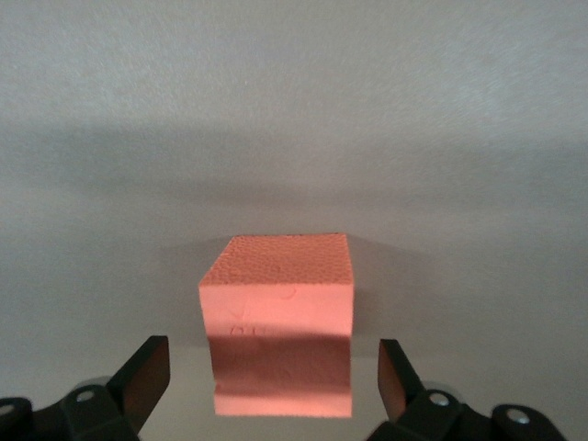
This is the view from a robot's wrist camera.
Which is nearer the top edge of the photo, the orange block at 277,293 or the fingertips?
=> The orange block at 277,293.
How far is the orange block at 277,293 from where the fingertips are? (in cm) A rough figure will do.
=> Approx. 5 centimeters.
